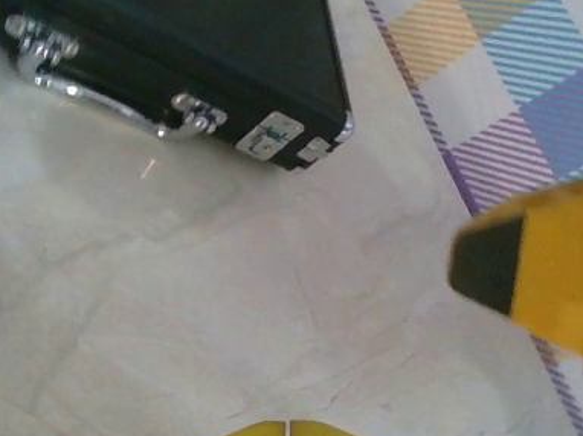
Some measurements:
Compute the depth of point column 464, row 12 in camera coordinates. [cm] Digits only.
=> 68.5
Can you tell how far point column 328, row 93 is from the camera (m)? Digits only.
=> 0.391
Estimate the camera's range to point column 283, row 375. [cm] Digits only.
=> 35.2
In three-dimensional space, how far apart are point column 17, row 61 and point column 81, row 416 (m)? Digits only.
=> 0.184
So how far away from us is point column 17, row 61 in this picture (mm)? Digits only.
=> 311
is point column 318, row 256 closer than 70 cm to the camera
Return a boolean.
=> true
